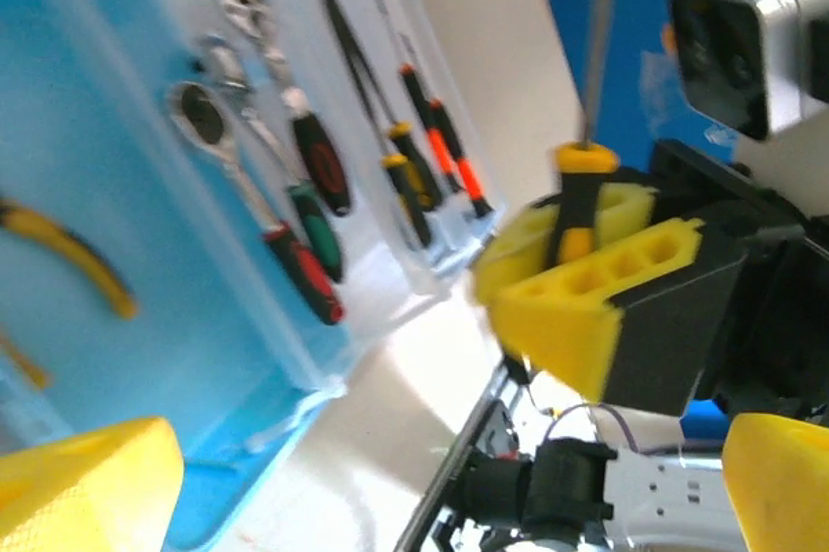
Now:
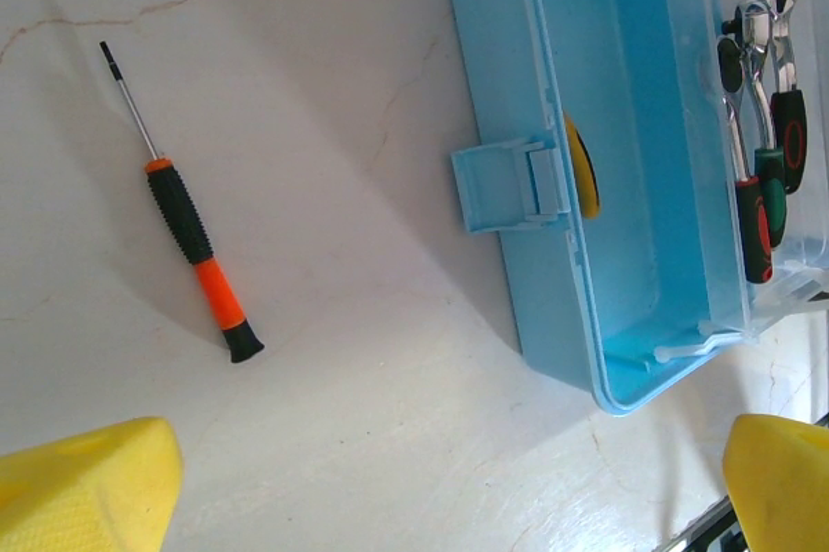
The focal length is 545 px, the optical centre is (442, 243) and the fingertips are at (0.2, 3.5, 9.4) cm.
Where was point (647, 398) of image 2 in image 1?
[234, 515]
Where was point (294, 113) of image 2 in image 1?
out of view
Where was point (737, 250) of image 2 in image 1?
[287, 306]
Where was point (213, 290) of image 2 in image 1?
out of view
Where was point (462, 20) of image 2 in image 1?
out of view
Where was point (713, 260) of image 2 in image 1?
[268, 326]
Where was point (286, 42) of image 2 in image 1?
out of view
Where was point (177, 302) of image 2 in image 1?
out of view
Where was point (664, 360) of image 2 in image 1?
[258, 450]
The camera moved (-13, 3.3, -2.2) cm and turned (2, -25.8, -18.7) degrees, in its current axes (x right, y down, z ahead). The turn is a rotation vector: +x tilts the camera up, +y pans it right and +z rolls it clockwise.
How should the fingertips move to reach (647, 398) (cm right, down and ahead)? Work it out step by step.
In image 1: (234, 515)
Lens distortion: small
With the camera's turn undone = (234, 515) rotated by (-2, 25.8, 18.7) degrees = (411, 475)
Disparity in x = 411 - 647 = -236 px
Pixels from centre = 411 - 442 = -31 px
Depth = (focal length × move right - pixels from centre × move ahead) / disparity = (545 × (-13) - (-31) × (-2.2)) / (-236) = (-7085 - 68.2) / (-236) = -7153.2 / (-236) = 30.3 cm
Right of the camera = (x - centre x) × depth / focal length = (647 - 442) × 30.3 / 545 = 11.4 cm
Down from the camera = (y - centre y) × depth / focal length = (398 - 243) × 30.3 / 545 = 8.6 cm
Offset = (right, down, depth) - fingertips = (11.4, 8.6, 30.3) - (0.2, 3.5, 9.4) = (11.2, 5.1, 20.9) cm
Between the fingers? no
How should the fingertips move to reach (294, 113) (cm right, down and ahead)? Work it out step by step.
In image 1: out of view, so can't triangulate
Depth ≈ 26.1 cm
Right of the camera = (x - centre x) × depth / focal length = (294 - 442) × 26.1 / 545 = -7.1 cm
Down from the camera = (y - centre y) × depth / focal length = (113 - 243) × 26.1 / 545 = -6.2 cm
Offset = (right, down, depth) - fingertips = (-7.1, -6.2, 26.1) - (0.2, 3.5, 9.4) = (-7.3, -9.7, 16.7) cm
Between the fingers? no
